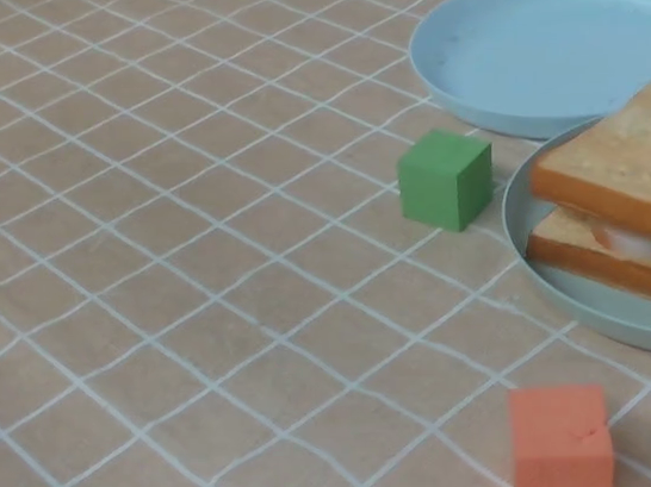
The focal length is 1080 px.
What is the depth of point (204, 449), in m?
0.447
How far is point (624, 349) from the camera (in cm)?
46.3
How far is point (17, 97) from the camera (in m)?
0.710
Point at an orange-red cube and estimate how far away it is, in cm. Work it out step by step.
Location: (563, 445)
Edge pixels: (512, 456), (612, 450)
Size in the image = sqrt((612 - 512)**2 + (456 - 450)**2) = 100 px
Actual size ~ 3.4 cm
Depth = focal length * actual size / size in the image = 1080 * 3.4 / 100 = 36.7 cm
